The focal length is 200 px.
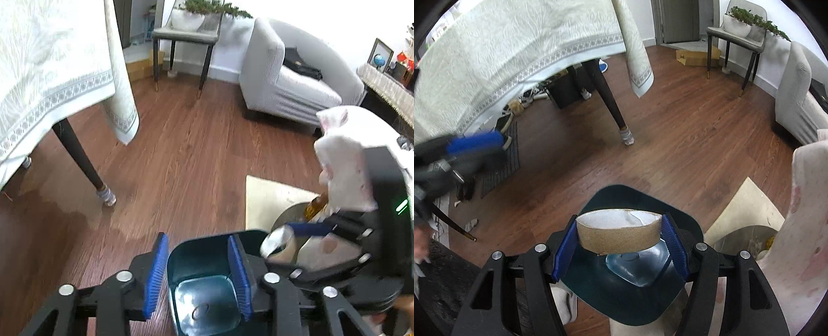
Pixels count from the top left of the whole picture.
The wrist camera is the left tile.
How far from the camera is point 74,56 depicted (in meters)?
0.23

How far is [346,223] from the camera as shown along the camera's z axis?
16.9cm

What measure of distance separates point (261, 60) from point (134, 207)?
2.990ft

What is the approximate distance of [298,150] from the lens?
43.03 inches

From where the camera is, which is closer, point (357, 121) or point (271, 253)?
point (271, 253)

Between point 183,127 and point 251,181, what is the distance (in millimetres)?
456

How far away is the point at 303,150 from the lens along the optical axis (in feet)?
3.62

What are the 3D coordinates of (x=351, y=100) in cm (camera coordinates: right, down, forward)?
(89.7, -44.2, 96.5)

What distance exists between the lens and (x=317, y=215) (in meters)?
0.53

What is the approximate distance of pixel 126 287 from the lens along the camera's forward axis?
0.204 feet

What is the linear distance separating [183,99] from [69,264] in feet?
3.69

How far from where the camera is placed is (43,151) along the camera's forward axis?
2.489ft

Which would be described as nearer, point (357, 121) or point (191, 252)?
point (357, 121)

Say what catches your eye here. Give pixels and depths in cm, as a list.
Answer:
- grey sofa [291,85]: 95.7 cm

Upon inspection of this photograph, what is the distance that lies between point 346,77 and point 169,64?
4.371ft

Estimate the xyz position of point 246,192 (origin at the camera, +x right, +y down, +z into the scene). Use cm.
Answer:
(16.1, 9.6, 80.4)

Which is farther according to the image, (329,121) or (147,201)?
(147,201)

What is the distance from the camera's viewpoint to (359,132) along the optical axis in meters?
0.25
